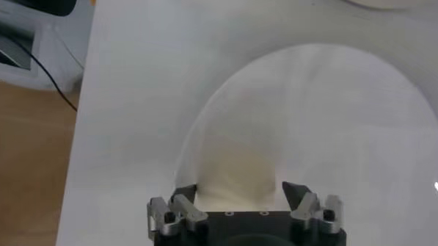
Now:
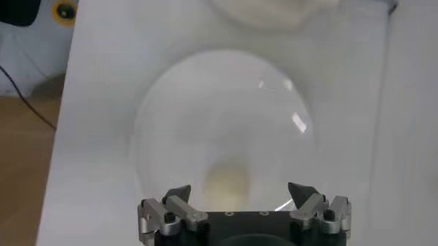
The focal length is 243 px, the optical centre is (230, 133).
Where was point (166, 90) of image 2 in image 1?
[225, 108]
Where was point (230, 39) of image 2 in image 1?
[321, 26]
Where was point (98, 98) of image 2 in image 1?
[125, 117]
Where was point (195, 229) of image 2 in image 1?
on the gripper
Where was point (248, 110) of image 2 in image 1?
[343, 137]
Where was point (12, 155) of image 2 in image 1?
[55, 149]
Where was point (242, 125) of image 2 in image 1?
[333, 159]
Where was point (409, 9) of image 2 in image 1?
out of view
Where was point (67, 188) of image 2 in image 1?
out of view
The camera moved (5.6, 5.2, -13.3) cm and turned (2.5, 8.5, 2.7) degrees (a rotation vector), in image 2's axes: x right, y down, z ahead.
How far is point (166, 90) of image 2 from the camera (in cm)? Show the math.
Match in image 1: (225, 108)
Lens distortion: small
Corrected for the turn = (225, 108) rotated by (-2.5, -8.5, -2.7) degrees = (188, 120)
Shift in y = 120 - 90 = 30 px
Pixels from centre = 120 - 133 = -13 px
Depth = (focal length * move down - pixels from centre * move ahead) / shift = (243 * 5.2 - (-13) * (-13.3)) / 30 = (1263.6 - 172.9) / 30 = 1090.7 / 30 = 36.4 cm
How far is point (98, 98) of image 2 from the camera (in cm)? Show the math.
Match in image 1: (125, 117)
Lens distortion: small
Corrected for the turn = (125, 117) rotated by (-2.5, -8.5, -2.7) degrees = (79, 133)
Shift in y = 133 - 98 = 35 px
Pixels from centre = 133 - 133 = 0 px
Depth = (focal length * move down - pixels from centre * move ahead) / shift = (243 * 5.2 - 0 * (-13.3)) / 35 = (1263.6 - 0) / 35 = 1263.6 / 35 = 36.1 cm
